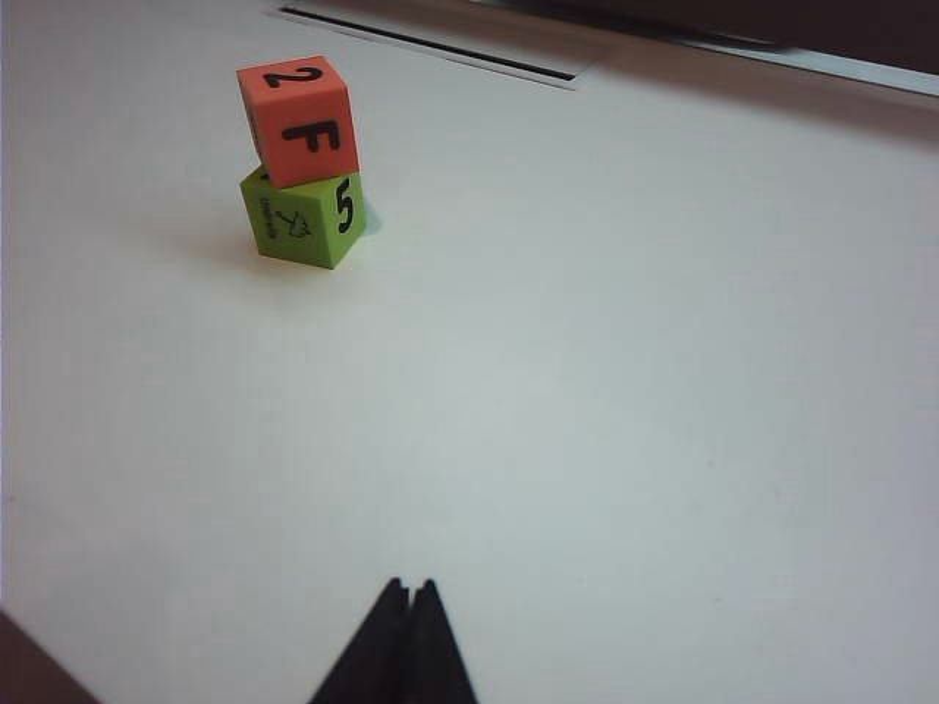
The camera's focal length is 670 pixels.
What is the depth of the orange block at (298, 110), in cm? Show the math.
Actual size ~ 6.6 cm
Opposite edges: (288, 62), (313, 179)
Apparent size = sqrt((313 - 288)**2 + (179 - 62)**2) = 120 px
Distance from the camera = focal length * actual size / apparent size = 670 * 6.6 / 120 = 36.9 cm
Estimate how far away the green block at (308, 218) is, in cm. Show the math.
Actual size ~ 7.1 cm
Opposite edges: (248, 215), (363, 222)
Apparent size = sqrt((363 - 248)**2 + (222 - 215)**2) = 115 px
Distance from the camera = focal length * actual size / apparent size = 670 * 7.1 / 115 = 41.4 cm
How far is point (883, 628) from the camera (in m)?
0.251
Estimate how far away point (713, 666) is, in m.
0.241
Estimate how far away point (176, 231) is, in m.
0.441
